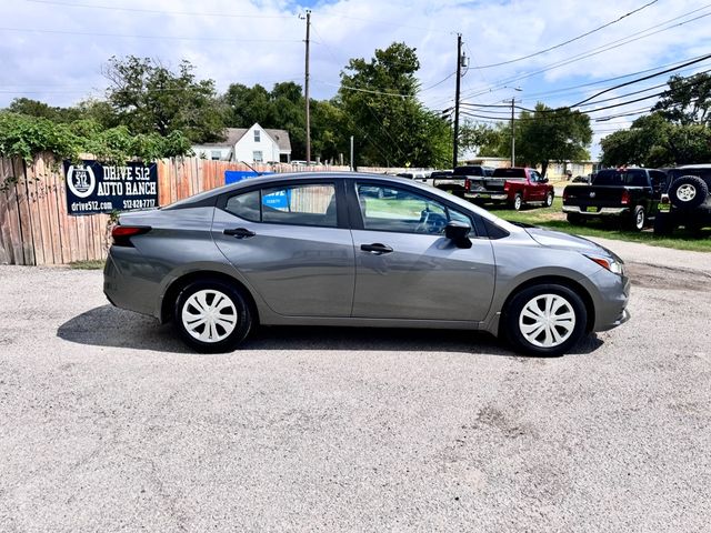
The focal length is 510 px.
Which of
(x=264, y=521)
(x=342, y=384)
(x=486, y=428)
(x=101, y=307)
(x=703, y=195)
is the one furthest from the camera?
(x=703, y=195)

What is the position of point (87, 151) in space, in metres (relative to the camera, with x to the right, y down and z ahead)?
(-4.36, -1.87, 8.28)

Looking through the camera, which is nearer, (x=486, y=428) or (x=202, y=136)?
(x=486, y=428)

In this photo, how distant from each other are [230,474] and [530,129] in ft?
236

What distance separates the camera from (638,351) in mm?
4695

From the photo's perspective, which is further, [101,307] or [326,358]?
[101,307]

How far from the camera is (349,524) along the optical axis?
2355 mm

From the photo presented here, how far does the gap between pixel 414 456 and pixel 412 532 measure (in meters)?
0.62

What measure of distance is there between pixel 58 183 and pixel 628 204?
1396 cm

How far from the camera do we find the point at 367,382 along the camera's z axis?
154 inches

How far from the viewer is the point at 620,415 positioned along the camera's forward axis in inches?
135

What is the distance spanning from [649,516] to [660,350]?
2.75 metres

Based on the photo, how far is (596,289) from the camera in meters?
4.39

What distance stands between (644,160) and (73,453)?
67072 mm

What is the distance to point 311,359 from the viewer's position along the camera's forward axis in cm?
436

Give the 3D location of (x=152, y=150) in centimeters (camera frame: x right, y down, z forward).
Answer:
(-374, -214, 941)

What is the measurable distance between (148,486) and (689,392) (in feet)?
12.3

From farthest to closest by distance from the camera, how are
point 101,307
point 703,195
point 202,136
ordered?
1. point 202,136
2. point 703,195
3. point 101,307

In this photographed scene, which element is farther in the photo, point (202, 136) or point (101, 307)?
point (202, 136)

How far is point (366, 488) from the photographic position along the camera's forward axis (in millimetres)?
2629

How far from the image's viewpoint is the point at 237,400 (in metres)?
3.57

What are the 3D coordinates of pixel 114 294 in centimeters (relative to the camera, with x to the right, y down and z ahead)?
(-212, 25, 450)

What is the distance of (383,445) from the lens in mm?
3021
